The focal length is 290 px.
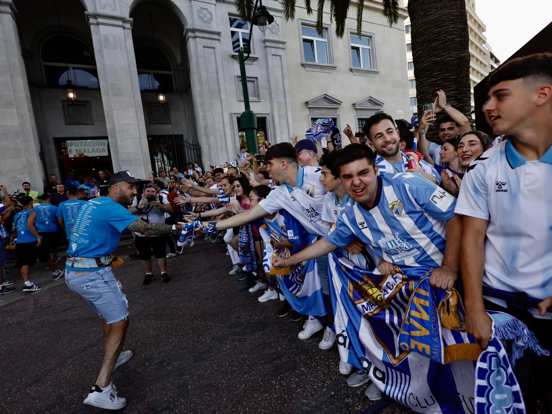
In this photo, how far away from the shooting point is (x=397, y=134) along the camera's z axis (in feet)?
10.1

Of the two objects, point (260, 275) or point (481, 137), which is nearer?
point (481, 137)

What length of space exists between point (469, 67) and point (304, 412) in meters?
6.09

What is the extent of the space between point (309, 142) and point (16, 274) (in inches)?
337

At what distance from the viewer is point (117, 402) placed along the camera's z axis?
261cm

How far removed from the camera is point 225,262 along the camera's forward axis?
22.0 feet

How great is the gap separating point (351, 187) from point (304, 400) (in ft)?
6.12

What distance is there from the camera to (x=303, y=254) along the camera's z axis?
2752 mm

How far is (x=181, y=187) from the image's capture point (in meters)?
6.02

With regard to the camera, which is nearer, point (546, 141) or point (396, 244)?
point (546, 141)

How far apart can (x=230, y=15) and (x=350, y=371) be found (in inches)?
694

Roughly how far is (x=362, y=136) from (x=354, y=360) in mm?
6646

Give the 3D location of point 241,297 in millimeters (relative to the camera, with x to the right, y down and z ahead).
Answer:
(-572, 1492, 4743)

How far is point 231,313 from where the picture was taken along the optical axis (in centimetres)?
421

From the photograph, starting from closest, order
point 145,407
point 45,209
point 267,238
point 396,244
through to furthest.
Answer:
1. point 396,244
2. point 145,407
3. point 267,238
4. point 45,209

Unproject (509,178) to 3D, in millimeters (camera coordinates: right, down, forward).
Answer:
(1205, -146, 1490)

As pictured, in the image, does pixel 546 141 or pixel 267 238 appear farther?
pixel 267 238

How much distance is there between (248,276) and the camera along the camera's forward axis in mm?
4950

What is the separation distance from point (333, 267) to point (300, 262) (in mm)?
321

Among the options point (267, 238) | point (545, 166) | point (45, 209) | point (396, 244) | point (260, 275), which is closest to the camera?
point (545, 166)

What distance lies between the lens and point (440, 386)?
2.01m

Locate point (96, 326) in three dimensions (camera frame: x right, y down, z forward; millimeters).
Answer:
(-2668, 1777, 4246)

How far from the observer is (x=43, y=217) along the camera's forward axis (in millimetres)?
7215
